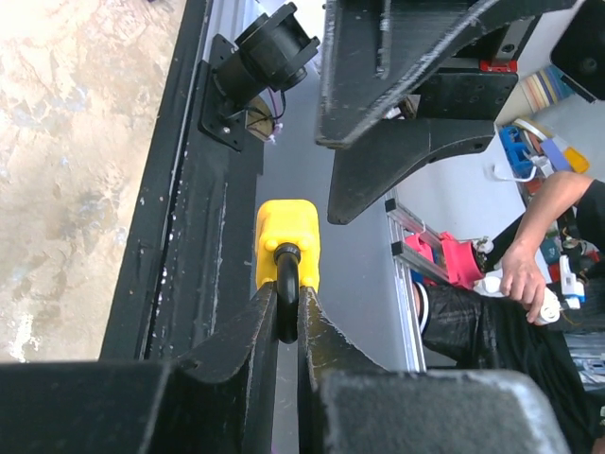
The shackle at (x=286, y=293) vs the point at (x=36, y=270): is the first one farther from the camera? (Y/N)
Answer: N
Next: the point at (x=497, y=218) or the point at (x=310, y=296), which is closer to the camera?
Answer: The point at (x=310, y=296) is closest.
How far away from the viewer does the point at (x=547, y=119) sit?
Answer: Roughly 96.1 inches.
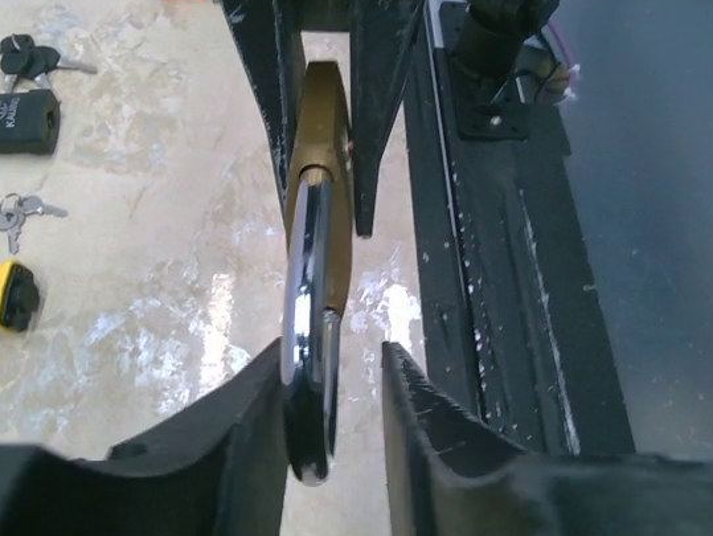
The shackle at (x=310, y=331) vs the loose keys at (x=12, y=217): is the first one farther from the camera? (Y/N)
Answer: N
Next: the point at (x=414, y=412) or the point at (x=78, y=35), which is closer to the camera?
Answer: The point at (x=414, y=412) is closest.
How far away from the viewer does the point at (x=557, y=360) sit?
Answer: Roughly 15.6 inches.
